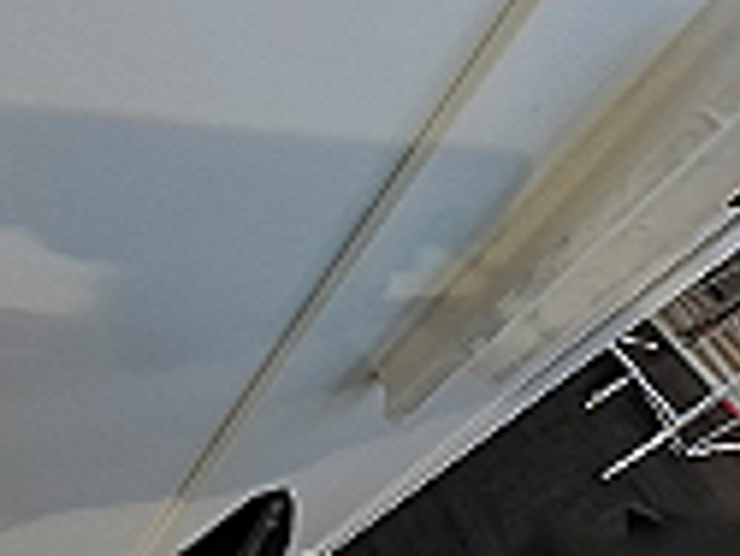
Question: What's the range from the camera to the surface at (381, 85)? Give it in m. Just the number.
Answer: 0.125

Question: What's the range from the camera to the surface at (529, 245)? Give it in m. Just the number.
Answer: 0.194

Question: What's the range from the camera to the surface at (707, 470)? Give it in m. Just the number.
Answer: 1.947

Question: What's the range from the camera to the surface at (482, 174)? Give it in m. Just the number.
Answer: 0.172

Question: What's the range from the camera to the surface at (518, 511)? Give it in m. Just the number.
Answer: 1.406

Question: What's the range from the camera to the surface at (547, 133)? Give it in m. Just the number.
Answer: 0.170

